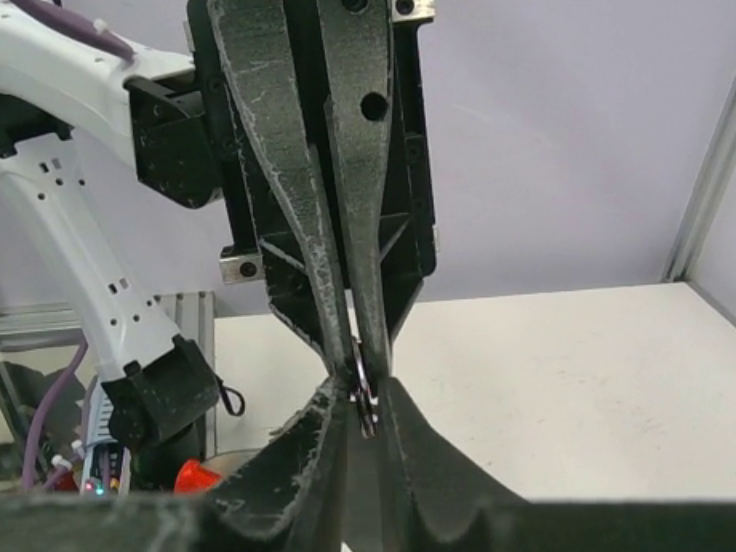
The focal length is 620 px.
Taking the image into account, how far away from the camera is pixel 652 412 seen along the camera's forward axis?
69.7 cm

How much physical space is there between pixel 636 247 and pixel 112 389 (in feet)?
2.589

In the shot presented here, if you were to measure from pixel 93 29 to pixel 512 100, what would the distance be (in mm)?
550

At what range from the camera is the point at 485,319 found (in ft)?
2.738

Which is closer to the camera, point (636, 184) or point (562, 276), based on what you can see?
point (636, 184)

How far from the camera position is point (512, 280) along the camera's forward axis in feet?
3.133

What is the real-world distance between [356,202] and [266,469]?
0.094 meters

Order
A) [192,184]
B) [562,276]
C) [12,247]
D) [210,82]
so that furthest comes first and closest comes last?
[562,276] > [12,247] > [192,184] > [210,82]

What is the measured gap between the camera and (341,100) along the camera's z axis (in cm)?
17.8

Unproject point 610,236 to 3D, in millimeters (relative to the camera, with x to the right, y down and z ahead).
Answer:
(367, -60, 945)

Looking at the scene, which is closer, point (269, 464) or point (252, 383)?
point (269, 464)

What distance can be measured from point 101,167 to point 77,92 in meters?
0.401

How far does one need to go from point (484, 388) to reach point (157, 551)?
0.711m

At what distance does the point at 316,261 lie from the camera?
16.1 cm

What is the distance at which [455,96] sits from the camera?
2.560ft

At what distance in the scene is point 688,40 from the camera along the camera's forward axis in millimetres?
799

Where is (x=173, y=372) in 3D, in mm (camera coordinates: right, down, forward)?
(-163, 81, 516)

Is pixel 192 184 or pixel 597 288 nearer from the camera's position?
pixel 192 184

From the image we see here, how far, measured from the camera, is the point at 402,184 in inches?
8.13

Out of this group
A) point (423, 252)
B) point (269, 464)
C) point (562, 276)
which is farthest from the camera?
point (562, 276)

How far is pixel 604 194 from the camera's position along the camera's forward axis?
2.957 ft

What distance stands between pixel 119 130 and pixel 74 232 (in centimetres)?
16.9

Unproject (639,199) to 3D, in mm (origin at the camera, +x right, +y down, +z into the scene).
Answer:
(398, -112, 918)
